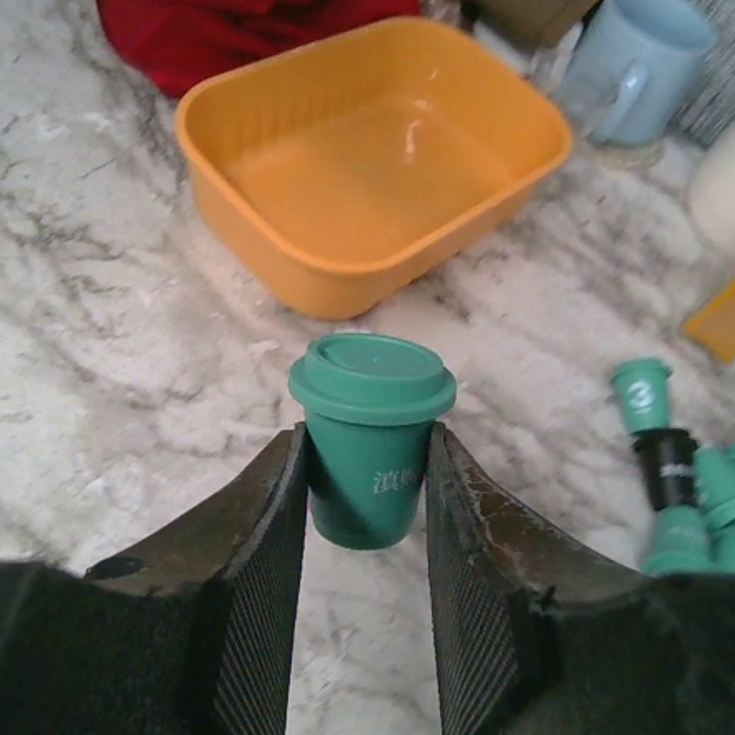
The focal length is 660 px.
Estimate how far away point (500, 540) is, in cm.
8.4
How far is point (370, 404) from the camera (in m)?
0.13
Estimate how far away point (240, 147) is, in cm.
42.5
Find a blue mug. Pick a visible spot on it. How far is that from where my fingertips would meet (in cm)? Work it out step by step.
Where the fingertips would meet: pixel (351, 449), depth ≈ 14.9 cm
Blue mug: pixel (649, 40), depth ≈ 47.4 cm
Ahead = object depth - fingertip depth = 47.4 - 14.9 = 32.5 cm
Right of the fingertips ≈ 20.5 cm
Down from the fingertips ≈ -25.9 cm
Straight-line distance = √(ahead² + right² + down²) = √(32.5² + 20.5² + (-25.9)²) = 46.3 cm
